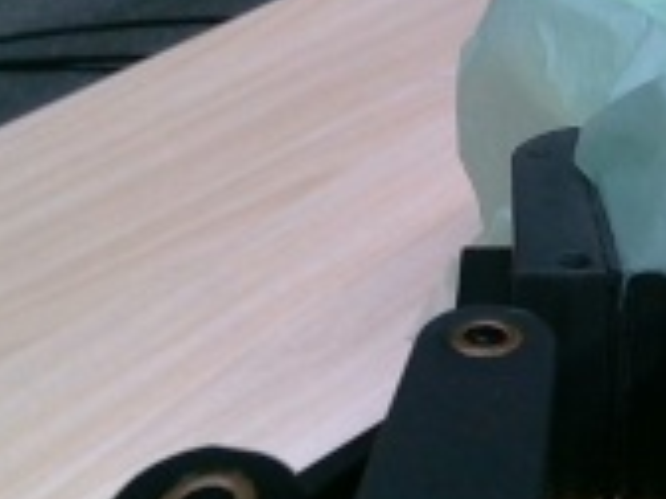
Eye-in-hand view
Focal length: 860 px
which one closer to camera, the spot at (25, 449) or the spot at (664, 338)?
the spot at (664, 338)

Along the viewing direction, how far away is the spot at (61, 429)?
30.3 centimetres

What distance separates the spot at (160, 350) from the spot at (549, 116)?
20.0 centimetres

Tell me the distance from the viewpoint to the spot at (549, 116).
14.5 centimetres

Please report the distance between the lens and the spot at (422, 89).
36.2 centimetres

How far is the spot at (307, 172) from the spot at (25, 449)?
13.3 centimetres

